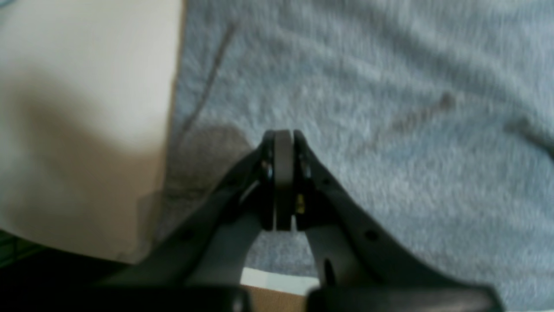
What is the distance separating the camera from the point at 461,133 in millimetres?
155

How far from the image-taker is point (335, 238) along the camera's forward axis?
2.84 inches

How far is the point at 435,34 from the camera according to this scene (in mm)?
152

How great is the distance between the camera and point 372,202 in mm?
158

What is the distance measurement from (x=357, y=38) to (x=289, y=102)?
60 millimetres

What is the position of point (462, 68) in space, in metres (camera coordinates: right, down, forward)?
(0.118, -0.059, 0.152)

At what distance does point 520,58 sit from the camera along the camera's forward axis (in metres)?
0.15

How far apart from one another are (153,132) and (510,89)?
23.8 cm

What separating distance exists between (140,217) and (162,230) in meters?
0.02

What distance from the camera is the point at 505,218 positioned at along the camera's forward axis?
0.495 ft

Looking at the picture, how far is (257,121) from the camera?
0.531ft

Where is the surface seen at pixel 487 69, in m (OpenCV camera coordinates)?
(0.133, -0.058, 0.150)

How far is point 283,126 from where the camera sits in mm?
162

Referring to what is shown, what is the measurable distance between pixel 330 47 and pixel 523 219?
16.8 cm

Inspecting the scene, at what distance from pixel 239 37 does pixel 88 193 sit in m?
0.15

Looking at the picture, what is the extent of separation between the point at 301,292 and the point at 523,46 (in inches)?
8.59

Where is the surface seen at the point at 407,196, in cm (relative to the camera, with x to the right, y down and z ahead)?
(8.5, 2.5, 15.8)

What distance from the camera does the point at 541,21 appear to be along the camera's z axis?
0.15 m
